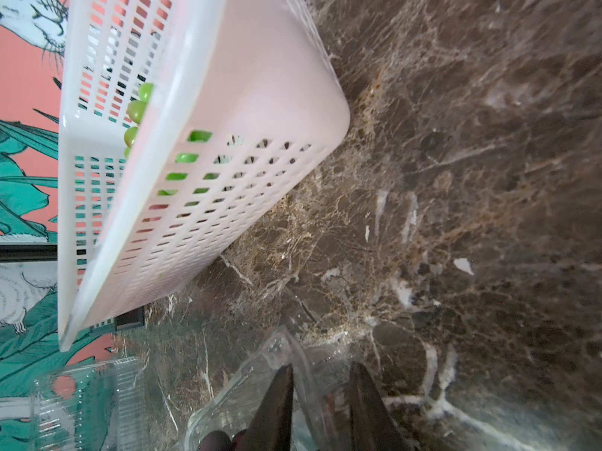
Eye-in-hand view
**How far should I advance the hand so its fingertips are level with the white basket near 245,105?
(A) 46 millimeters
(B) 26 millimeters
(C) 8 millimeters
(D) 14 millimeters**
B

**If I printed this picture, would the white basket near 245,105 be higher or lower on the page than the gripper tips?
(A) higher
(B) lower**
A

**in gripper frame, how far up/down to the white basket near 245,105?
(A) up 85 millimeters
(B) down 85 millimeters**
A

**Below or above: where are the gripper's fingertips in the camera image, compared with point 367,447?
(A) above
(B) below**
A

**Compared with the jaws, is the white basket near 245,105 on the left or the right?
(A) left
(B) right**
A

